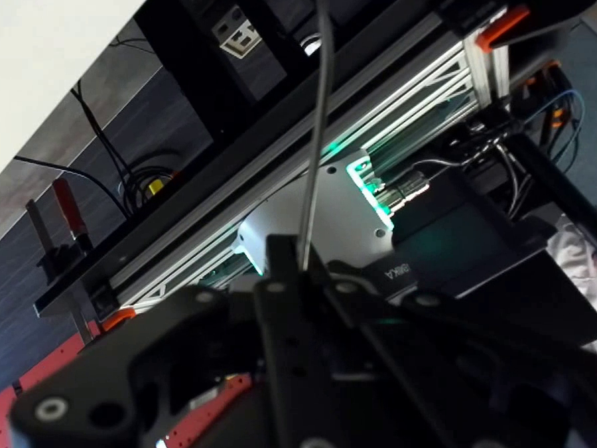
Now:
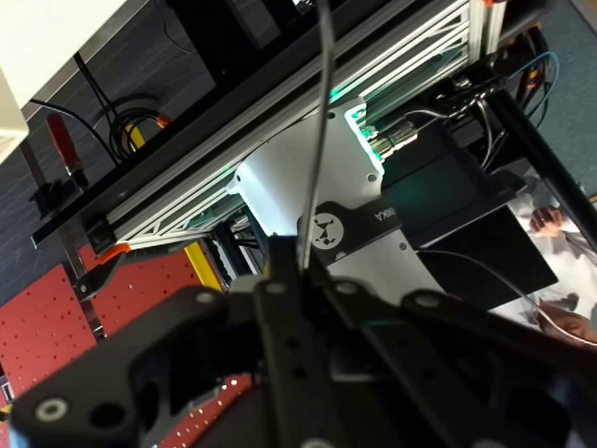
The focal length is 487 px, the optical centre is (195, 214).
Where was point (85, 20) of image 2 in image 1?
[42, 97]
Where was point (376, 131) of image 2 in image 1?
[383, 183]
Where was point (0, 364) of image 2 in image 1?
hidden
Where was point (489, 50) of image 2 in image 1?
[500, 94]
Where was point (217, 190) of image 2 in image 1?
[221, 250]
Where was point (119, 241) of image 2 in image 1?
[122, 307]
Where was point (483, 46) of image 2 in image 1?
[493, 90]
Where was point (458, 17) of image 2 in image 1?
[456, 65]
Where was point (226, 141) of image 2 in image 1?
[224, 201]
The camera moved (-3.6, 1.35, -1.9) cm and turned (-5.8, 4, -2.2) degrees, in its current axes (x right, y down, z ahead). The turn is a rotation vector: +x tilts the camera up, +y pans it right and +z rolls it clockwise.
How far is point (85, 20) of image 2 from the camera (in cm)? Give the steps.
Same point in image 1: (42, 97)
Lens distortion: small
Without the rotation = (42, 97) rotated by (5.8, -4, 2.2) degrees = (4, 33)
Parallax in x = 4 - 85 = -81 px
Pixels from centre = 4 - 195 = -191 px
Depth = (focal length * move right - pixels from centre * move ahead) / parallax = (487 * (-3.6) - (-191) * (-1.9)) / (-81) = (-1753.2 - 362.9) / (-81) = -2116.1 / (-81) = 26.1 cm
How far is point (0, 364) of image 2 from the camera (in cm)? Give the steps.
Same point in image 1: hidden, so can't triangulate
Estimated depth: about 448.5 cm
